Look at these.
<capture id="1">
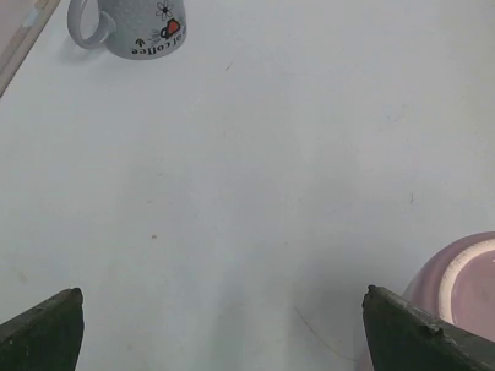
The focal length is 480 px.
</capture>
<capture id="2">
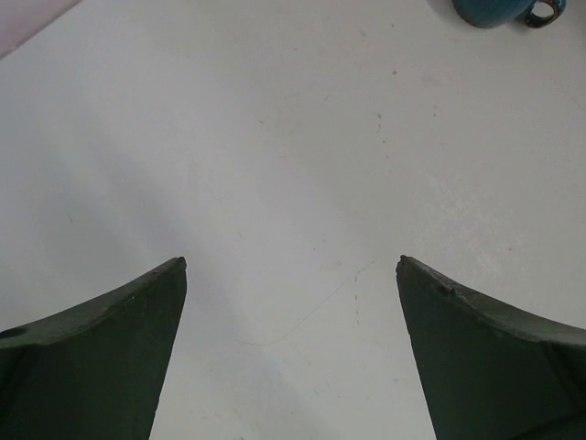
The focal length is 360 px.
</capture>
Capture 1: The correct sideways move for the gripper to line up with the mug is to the left.
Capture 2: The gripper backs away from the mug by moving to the left.
